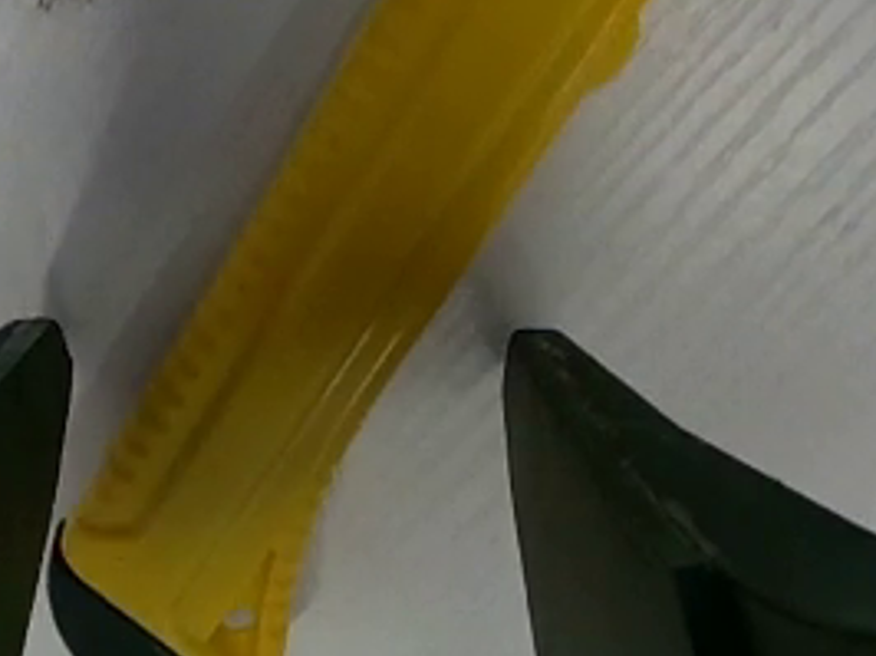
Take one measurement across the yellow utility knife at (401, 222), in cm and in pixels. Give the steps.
Actual span ≈ 2.3 cm
Opposite edges: (286, 156), (469, 261)
Apparent span = √((469 - 286)² + (261 - 156)²) = 211 px
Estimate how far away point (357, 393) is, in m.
0.146
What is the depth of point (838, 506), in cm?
16.2
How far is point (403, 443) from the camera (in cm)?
15.9
